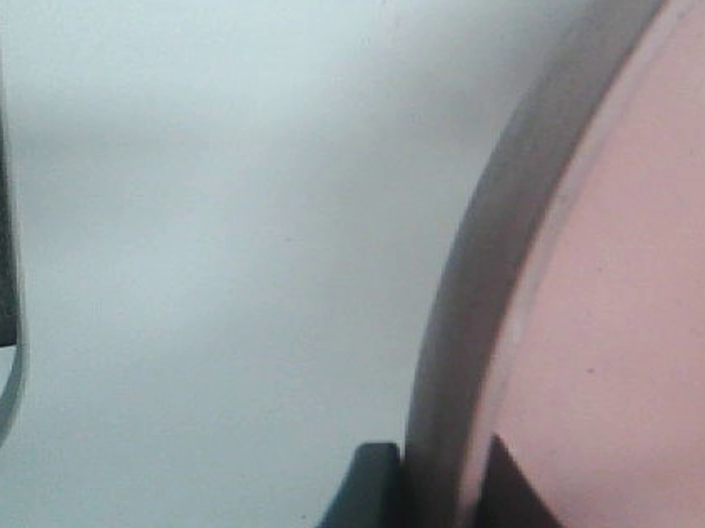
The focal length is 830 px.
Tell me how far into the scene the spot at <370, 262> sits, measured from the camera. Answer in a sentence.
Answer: Along the camera's viewing axis, the spot at <370, 262> is 22.8 centimetres out.
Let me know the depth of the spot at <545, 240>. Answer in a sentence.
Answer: From where the picture was taken, the spot at <545, 240> is about 8.5 centimetres away.
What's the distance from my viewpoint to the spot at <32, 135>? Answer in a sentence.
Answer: The estimated depth of the spot at <32, 135> from the camera is 18.4 centimetres.
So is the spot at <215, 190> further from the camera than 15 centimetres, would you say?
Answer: Yes
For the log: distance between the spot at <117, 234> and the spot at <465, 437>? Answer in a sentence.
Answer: From the spot at <117, 234> to the spot at <465, 437> it is 12.9 centimetres.
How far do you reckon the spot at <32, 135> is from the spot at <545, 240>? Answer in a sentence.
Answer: Going straight from the spot at <32, 135> to the spot at <545, 240> covers 13.4 centimetres.
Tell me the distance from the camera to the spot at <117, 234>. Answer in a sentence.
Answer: The spot at <117, 234> has a depth from the camera of 19.7 centimetres.
